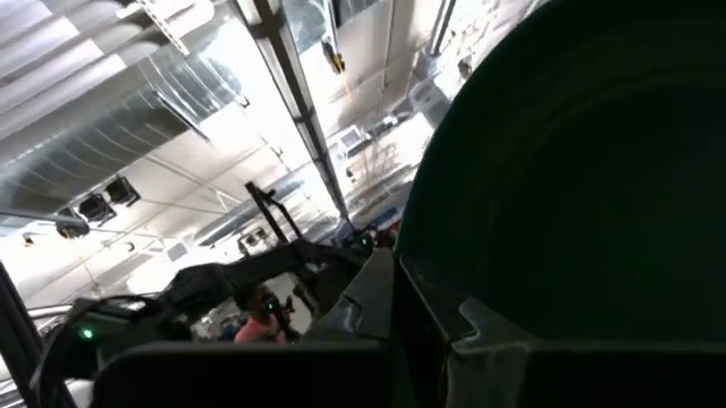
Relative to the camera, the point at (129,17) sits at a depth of 1.98 m.
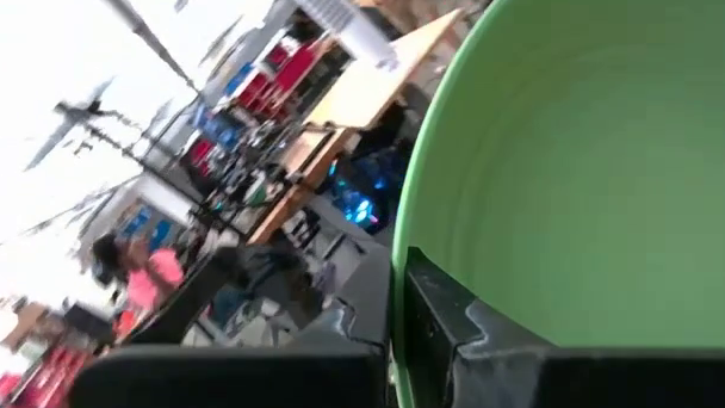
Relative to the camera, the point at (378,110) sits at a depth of 1.84 m.
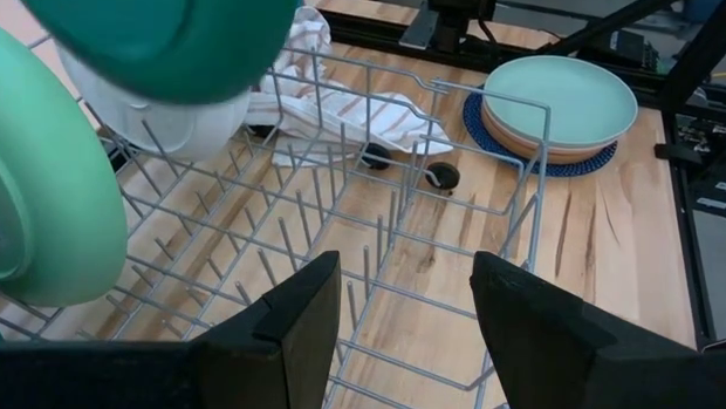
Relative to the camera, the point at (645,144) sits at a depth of 0.55 m.
